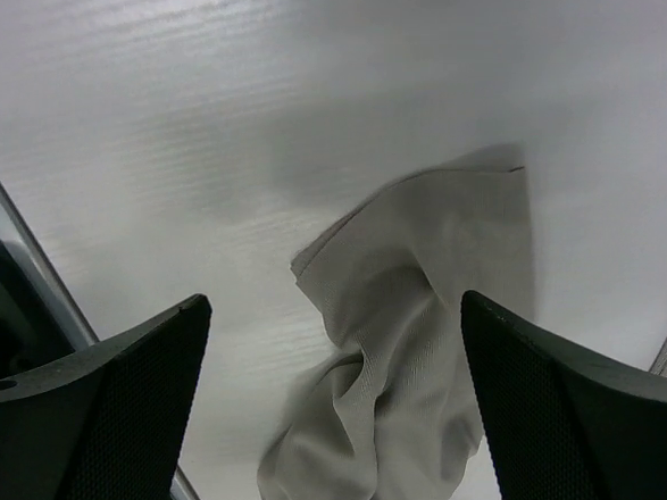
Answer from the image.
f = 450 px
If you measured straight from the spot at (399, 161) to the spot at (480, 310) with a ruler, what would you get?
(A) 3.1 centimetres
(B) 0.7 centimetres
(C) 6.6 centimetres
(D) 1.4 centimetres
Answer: C
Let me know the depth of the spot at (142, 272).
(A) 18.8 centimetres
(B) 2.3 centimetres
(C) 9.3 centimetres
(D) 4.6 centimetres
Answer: A
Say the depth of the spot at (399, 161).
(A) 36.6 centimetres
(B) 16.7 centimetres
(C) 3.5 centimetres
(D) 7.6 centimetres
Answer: B
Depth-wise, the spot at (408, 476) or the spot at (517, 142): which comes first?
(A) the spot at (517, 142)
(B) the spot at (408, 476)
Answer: A
